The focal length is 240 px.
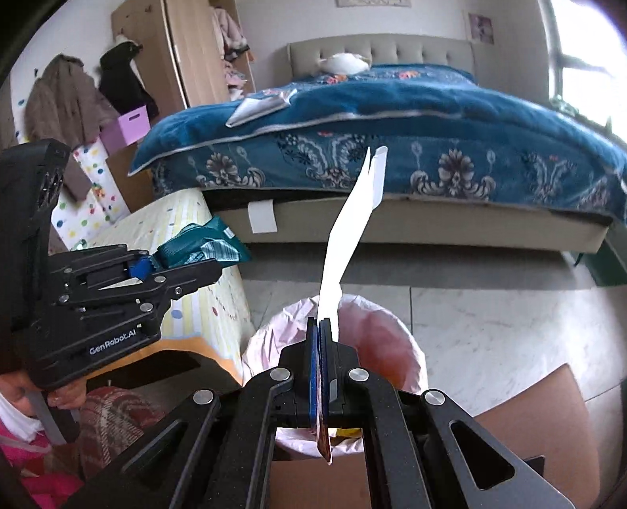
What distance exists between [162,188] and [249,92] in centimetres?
203.8

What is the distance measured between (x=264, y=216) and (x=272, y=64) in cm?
225.0

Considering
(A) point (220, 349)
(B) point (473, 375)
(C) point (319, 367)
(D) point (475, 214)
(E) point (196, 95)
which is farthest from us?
(E) point (196, 95)

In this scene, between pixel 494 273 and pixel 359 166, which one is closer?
pixel 359 166

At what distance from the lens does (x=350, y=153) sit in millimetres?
514

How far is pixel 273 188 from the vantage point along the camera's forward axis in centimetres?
62.7

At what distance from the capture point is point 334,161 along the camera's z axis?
534 millimetres

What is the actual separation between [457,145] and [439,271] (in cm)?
45.2

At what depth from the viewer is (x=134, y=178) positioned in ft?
4.21

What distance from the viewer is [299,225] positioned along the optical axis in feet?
2.35

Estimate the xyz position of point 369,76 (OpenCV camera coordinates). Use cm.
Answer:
(42.4, -139.4, 149.8)

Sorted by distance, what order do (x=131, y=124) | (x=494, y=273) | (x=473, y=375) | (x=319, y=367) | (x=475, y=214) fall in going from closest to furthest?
(x=319, y=367) → (x=473, y=375) → (x=475, y=214) → (x=494, y=273) → (x=131, y=124)

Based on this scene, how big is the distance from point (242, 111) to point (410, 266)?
703 mm

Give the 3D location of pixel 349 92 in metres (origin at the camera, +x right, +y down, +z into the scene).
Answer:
(0.076, -0.351, 0.441)

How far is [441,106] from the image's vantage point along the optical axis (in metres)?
0.39

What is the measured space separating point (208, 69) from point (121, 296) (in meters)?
2.12

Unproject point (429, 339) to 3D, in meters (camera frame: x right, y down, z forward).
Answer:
(0.314, 0.228, 0.582)

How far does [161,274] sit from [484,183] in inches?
25.07

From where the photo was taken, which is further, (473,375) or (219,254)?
(473,375)

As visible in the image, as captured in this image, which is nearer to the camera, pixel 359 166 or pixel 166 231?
pixel 166 231

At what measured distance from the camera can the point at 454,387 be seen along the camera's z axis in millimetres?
463

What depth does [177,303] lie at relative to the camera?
0.892 feet

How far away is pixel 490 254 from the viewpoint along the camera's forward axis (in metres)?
0.76
